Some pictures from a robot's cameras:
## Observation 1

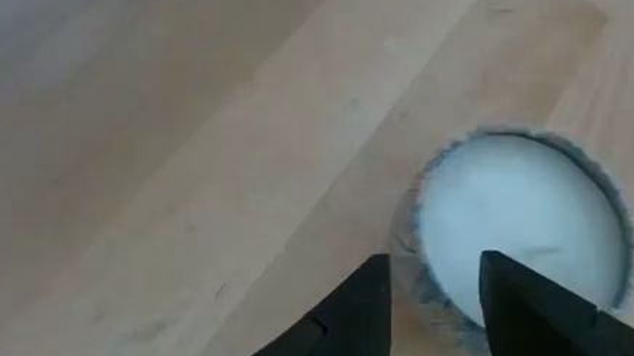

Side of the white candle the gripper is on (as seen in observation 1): left
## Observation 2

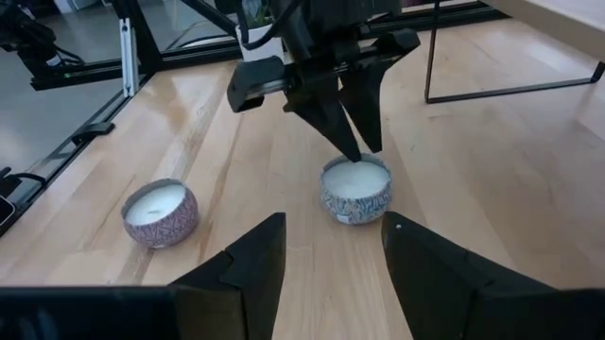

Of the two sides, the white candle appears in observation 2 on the left.
